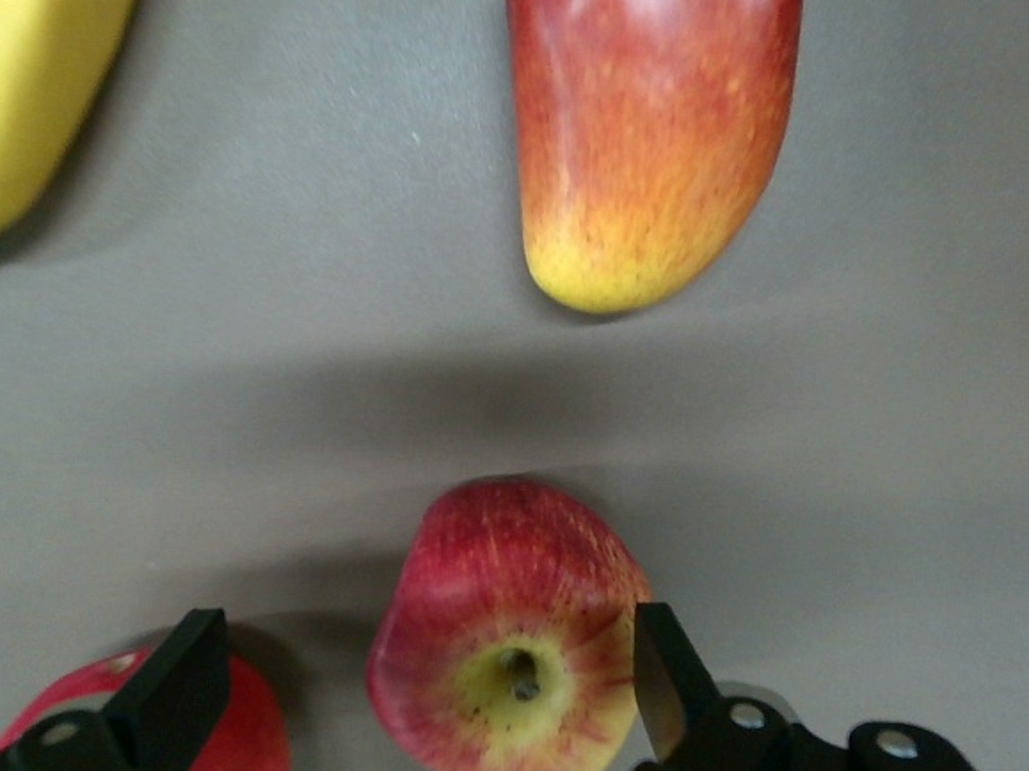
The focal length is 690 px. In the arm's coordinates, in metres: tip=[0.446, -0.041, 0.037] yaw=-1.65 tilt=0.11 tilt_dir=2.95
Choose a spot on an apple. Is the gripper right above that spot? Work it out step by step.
Apple: pixel (509, 636)
Going straight down, the gripper lands at: (435, 621)
Error right in the image ≈ 0.018 m
Error up in the image ≈ 0.004 m
Image right, in the arm's axes = (cos(yaw), sin(yaw)) = (cos(-1.65), sin(-1.65)) = (-0.079, -0.997)
Image up, in the arm's axes = (-sin(yaw), cos(yaw)) = (0.997, -0.079)
Move = error right * image right + error up * image up = 0.018 * (-0.079, -0.997) + 0.004 * (0.997, -0.079) = (0.003, -0.018) m
New position = tip + move = (0.446, -0.041) + (0.003, -0.018) = (0.449, -0.059) m
Length of the move = sqrt(0.003^2 + (-0.018)^2) = 0.018 m
Lined up (within 0.02 m)? 0.018 < 0.02, so yes
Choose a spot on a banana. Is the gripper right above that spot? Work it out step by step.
Banana: pixel (2, 77)
Going straight down, the gripper lands at: (435, 621)
Error right in the image ≈ -0.093 m
Error up in the image ≈ 0.128 m
Image right, in the arm's axes = (cos(yaw), sin(yaw)) = (cos(-1.65), sin(-1.65)) = (-0.079, -0.997)
Image up, in the arm's axes = (-sin(yaw), cos(yaw)) = (0.997, -0.079)
Move = error right * image right + error up * image up = -0.093 * (-0.079, -0.997) + 0.128 * (0.997, -0.079) = (0.135, 0.083) m
New position = tip + move = (0.446, -0.041) + (0.135, 0.083) = (0.581, 0.042) m
Length of the move = sqrt(0.135^2 + 0.083^2) = 0.158 m
Lined up (within 0.02 m)? 0.158 >= 0.02, so no
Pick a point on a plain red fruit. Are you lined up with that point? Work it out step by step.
Plain red fruit: pixel (249, 739)
Going straight down, the gripper lands at: (435, 621)
Error right in the image ≈ -0.051 m
Error up in the image ≈ -0.039 m
Image right, in the arm's axes = (cos(yaw), sin(yaw)) = (cos(-1.65), sin(-1.65)) = (-0.079, -0.997)
Image up, in the arm's axes = (-sin(yaw), cos(yaw)) = (0.997, -0.079)
Move = error right * image right + error up * image up = -0.051 * (-0.079, -0.997) + (-0.039) * (0.997, -0.079) = (-0.035, 0.054) m
New position = tip + move = (0.446, -0.041) + (-0.035, 0.054) = (0.411, 0.013) m
Length of the move = sqrt((-0.035)^2 + 0.054^2) = 0.064 m
Lined up (within 0.02 m)? 0.064 >= 0.02, so no
